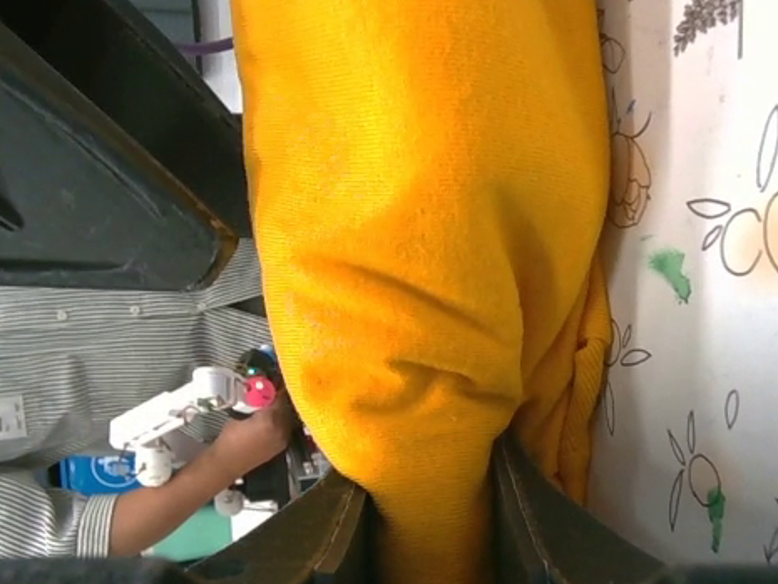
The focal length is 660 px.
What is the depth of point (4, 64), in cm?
10.0
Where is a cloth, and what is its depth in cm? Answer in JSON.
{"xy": [425, 96], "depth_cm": 9.9}
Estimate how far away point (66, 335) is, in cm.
90.7
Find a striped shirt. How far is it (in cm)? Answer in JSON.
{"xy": [24, 372], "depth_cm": 89.1}
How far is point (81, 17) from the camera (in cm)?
15.8
